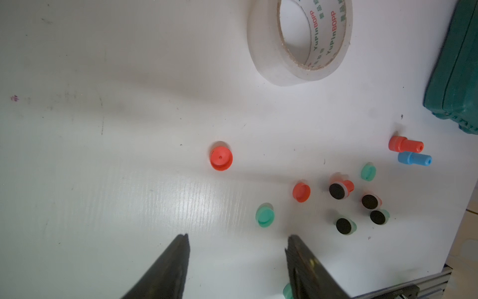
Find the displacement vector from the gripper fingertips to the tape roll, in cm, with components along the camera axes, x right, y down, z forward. (9.5, -15.2, 9.2)
